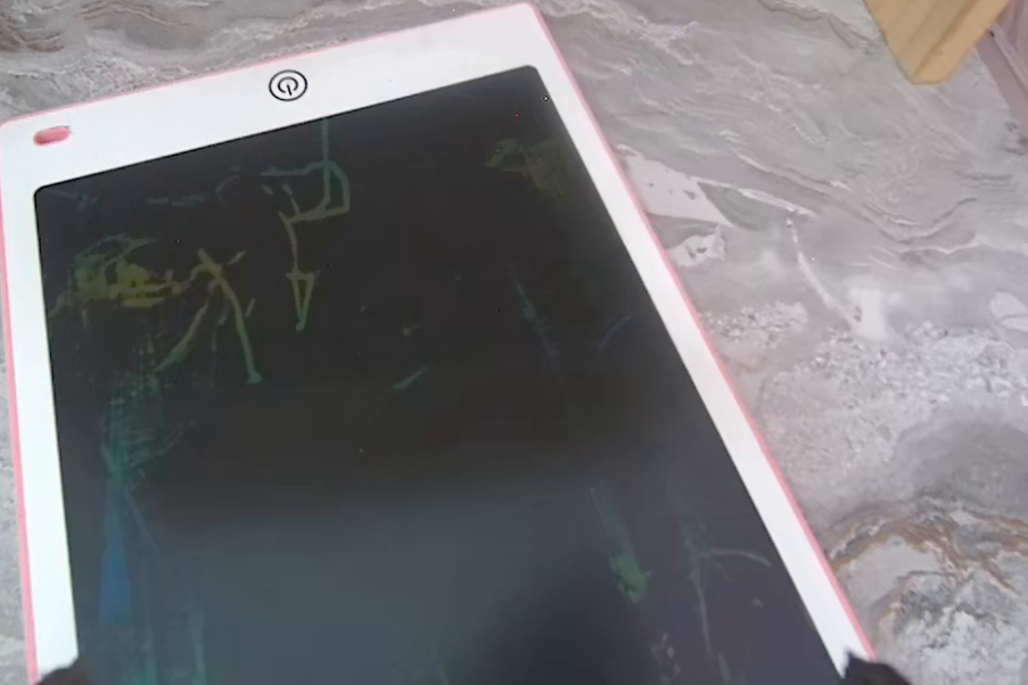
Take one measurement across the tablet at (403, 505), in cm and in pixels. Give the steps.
Real size ≈ 19.5 cm
Endpoints: (22, 532), (779, 480)
Size in pixels = sqrt((779 - 22)^2 + (532 - 480)^2) = 759 px
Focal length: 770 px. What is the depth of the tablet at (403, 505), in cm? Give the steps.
Depth = focal length * real size / size in pixels = 770 * 19.5 / 759 = 19.8 cm
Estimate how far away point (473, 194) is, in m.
0.245
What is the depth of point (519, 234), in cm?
23.8
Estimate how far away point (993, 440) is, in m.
0.218
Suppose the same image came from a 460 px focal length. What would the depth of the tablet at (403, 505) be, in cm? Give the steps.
Depth = focal length * real size / size in pixels = 460 * 19.5 / 759 = 11.8 cm
